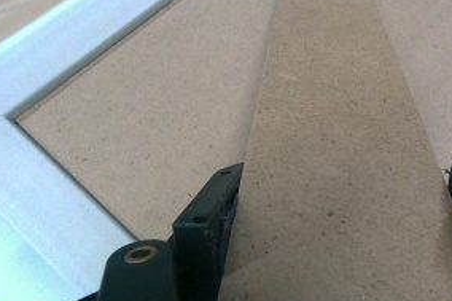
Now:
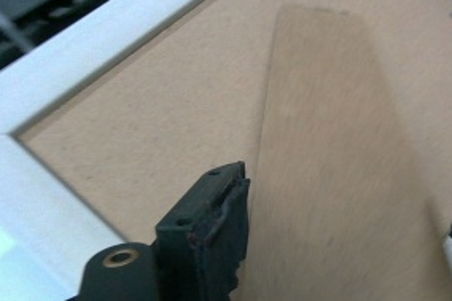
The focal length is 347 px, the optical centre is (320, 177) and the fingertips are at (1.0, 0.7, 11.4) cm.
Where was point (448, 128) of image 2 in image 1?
out of view
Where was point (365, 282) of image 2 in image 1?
[369, 260]
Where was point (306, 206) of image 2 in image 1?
[305, 176]
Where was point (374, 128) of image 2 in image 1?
[381, 100]
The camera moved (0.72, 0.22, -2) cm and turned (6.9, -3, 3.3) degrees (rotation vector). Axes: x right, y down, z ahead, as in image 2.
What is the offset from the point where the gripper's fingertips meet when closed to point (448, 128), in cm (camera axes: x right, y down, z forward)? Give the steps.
Match in image 1: out of view, so can't triangulate
Depth by eye ≈ 17.5 cm
Right of the camera = (x − centre x) × depth / focal length = (448 − 320) × 17.5 / 347 = 6.5 cm
Down from the camera = (y − centre y) × depth / focal length = (128 − 177) × 17.5 / 347 = -2.5 cm
From the fingertips = (right, down, depth) − fingertips = (6.5, -2.5, 17.5) − (1.0, 0.7, 11.4) = (5.5, -3.2, 6.1) cm
Between the fingers? no
